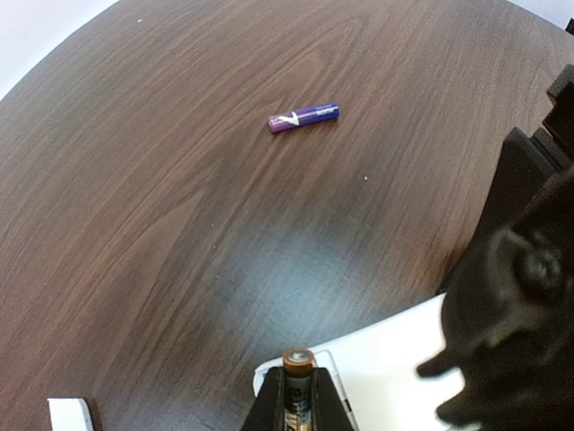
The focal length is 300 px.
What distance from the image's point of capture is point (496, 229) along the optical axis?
0.290 feet

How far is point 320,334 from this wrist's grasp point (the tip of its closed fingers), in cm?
3.6

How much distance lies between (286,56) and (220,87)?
2.35 inches

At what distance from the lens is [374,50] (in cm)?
21.3

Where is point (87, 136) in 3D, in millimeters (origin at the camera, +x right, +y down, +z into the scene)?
(-168, -71, 198)

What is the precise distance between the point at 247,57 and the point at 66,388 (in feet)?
0.862

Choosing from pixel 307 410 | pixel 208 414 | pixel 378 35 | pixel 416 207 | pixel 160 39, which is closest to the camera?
pixel 307 410

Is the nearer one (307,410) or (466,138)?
(307,410)

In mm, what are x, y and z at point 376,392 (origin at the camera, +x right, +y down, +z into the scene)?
(31, 63, 99)

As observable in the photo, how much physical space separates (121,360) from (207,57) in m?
0.236

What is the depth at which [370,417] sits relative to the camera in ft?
0.311

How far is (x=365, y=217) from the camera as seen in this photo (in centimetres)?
14.9

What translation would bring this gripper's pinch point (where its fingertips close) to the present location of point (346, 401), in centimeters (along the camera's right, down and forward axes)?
(1.9, 1.4, 0.7)

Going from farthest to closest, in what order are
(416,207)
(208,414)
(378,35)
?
(378,35) > (416,207) > (208,414)

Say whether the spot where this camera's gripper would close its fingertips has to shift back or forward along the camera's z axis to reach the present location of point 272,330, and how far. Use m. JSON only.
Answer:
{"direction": "forward", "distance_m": 0.036}

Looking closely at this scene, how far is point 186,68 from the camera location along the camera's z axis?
22.1 cm

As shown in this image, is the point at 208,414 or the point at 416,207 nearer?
the point at 208,414

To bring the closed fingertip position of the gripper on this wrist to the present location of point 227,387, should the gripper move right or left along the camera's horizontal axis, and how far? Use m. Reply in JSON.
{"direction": "left", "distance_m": 0.031}

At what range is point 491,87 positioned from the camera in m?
0.189

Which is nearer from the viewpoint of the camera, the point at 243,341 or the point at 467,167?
the point at 243,341

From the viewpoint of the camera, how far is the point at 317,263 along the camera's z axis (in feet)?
0.463

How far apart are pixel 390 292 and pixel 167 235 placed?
11.8 centimetres

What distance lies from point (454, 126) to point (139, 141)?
8.43 inches

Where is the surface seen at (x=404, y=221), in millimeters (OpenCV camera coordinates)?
(56, -2, 147)

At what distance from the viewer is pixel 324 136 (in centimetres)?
17.4

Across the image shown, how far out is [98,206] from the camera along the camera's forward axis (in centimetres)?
16.7

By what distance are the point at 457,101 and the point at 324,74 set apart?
0.099 metres
